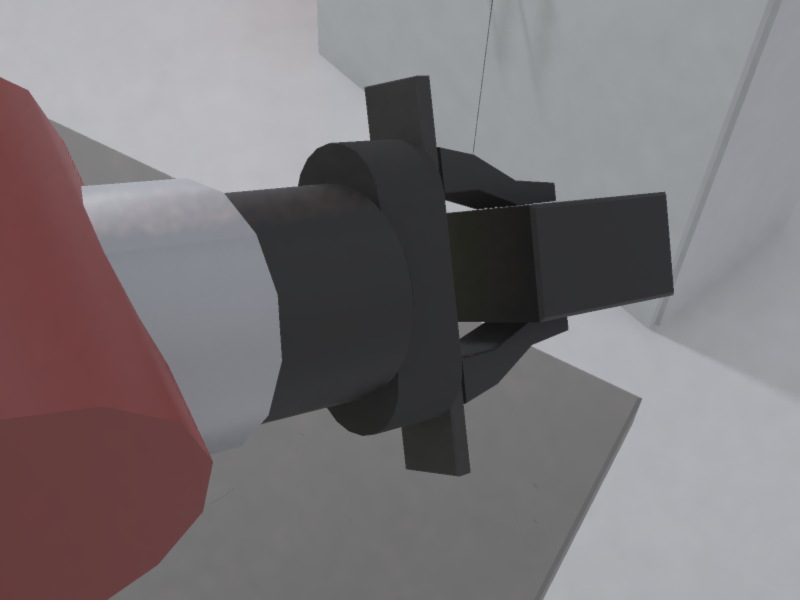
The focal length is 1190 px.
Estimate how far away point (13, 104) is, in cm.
27.3
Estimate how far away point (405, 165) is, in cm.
34.0
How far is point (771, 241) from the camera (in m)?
1.78
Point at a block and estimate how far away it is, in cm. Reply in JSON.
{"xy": [560, 257], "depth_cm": 37.2}
